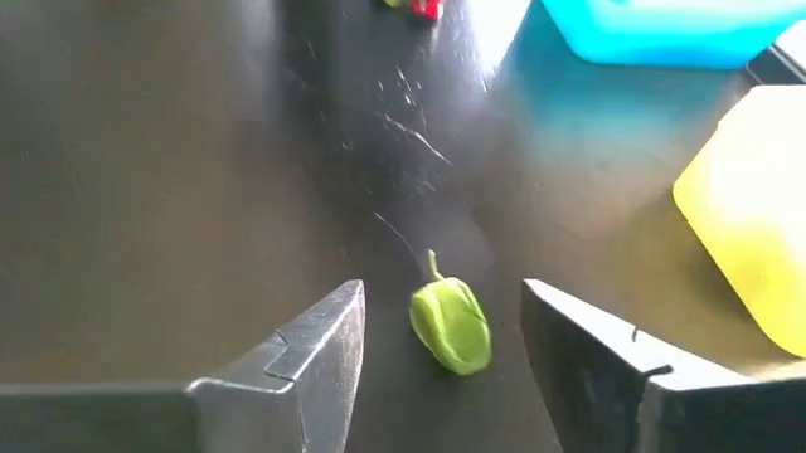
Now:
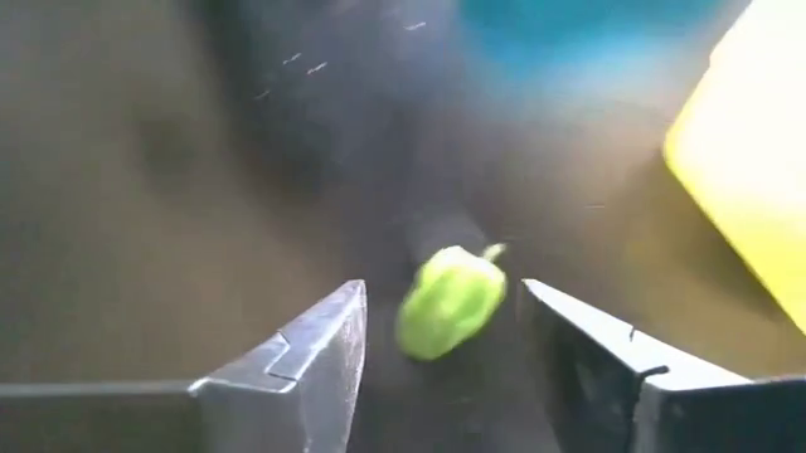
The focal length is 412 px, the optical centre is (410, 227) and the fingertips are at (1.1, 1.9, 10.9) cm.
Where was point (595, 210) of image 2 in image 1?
[600, 239]
